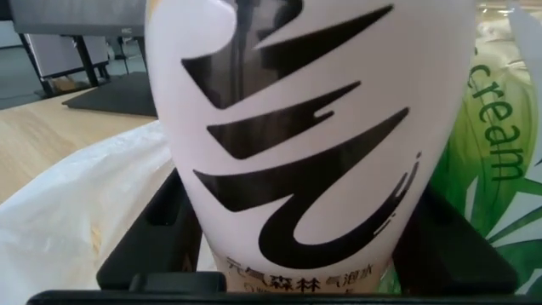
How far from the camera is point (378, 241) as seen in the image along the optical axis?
7.4 centimetres

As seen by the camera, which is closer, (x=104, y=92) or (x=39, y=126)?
(x=39, y=126)

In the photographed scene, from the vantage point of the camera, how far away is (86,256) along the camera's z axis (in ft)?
0.423

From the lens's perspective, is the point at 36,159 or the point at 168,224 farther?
the point at 36,159

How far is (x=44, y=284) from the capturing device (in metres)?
0.116

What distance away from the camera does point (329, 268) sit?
0.075 meters

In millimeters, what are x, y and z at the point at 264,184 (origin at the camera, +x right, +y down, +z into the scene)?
(-2, 7, 62)

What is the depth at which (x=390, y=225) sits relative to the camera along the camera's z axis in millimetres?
72

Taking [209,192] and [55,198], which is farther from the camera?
[55,198]

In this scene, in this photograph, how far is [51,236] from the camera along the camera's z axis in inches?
4.84

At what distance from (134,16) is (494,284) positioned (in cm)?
48.0

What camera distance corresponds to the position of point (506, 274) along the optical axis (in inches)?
2.55

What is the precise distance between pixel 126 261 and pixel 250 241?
0.031m

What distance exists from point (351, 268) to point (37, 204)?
0.133m

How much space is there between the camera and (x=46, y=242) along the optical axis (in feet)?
0.397

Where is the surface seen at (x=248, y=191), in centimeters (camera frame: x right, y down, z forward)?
(-0.5, 0.9, 6.4)

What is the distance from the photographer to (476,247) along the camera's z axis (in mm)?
72

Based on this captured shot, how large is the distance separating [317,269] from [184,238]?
37mm

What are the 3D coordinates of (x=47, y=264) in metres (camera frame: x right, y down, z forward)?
(-0.095, 0.048, 0.119)

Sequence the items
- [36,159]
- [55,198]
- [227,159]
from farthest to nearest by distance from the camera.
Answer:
1. [36,159]
2. [55,198]
3. [227,159]

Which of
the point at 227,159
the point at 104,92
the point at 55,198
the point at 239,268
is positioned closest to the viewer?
the point at 227,159

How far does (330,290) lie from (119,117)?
1.354 ft
